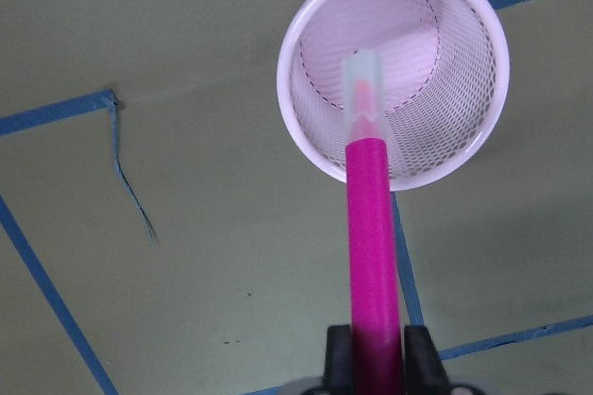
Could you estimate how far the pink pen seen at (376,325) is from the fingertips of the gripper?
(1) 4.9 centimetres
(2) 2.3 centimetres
2
